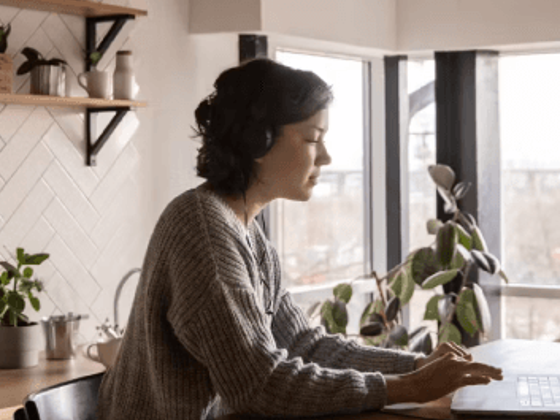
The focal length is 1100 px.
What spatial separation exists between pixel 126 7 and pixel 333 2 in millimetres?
916

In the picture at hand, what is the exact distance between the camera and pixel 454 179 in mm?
4331

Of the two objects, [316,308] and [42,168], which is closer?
[42,168]

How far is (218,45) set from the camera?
13.3 ft

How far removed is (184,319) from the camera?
72.5 inches

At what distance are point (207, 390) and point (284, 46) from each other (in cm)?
248

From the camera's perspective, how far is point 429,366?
189cm

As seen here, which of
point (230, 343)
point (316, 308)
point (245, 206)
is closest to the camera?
point (230, 343)

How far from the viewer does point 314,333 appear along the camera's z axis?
221 cm

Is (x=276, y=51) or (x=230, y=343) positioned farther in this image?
(x=276, y=51)

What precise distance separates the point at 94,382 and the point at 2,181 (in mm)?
1421

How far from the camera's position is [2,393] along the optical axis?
2.83 metres

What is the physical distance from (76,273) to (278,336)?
1.50m

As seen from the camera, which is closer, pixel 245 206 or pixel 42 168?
pixel 245 206

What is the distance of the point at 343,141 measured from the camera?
4562 mm

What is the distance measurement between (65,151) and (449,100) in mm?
1696

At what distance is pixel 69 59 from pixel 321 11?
1007mm

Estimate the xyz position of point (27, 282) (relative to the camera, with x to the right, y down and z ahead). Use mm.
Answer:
(-737, 214, 3285)

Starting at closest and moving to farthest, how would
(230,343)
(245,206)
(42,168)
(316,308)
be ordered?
(230,343) < (245,206) < (42,168) < (316,308)

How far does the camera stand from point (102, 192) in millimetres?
3654

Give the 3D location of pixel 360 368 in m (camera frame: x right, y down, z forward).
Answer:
(0.16, 0.31, 2.14)

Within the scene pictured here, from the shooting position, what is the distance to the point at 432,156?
15.3 feet

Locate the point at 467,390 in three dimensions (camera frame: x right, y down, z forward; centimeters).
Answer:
(35, 34, 203)
